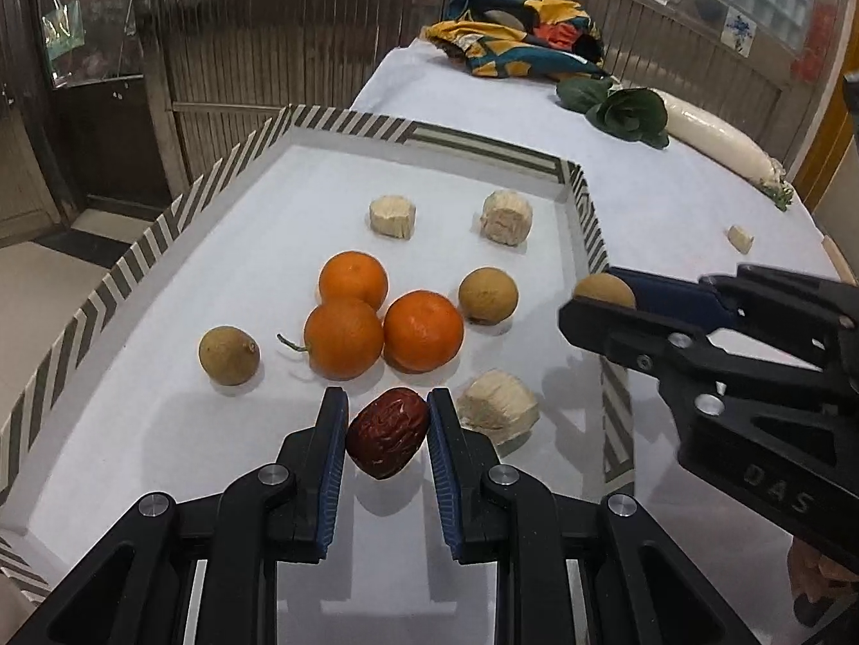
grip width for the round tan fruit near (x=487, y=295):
2.8cm
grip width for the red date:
2.7cm
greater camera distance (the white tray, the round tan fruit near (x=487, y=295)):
the round tan fruit
